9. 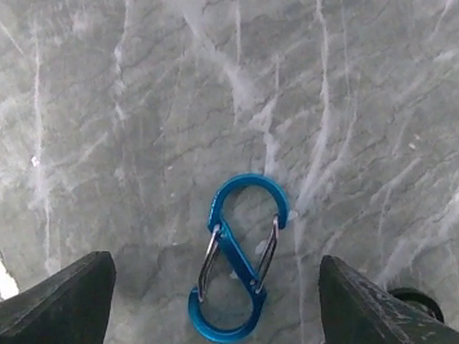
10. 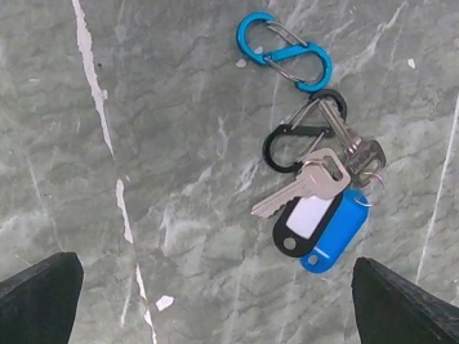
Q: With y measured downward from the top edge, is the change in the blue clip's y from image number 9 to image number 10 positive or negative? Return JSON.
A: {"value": "negative"}
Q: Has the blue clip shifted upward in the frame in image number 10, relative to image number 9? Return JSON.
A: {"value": "yes"}
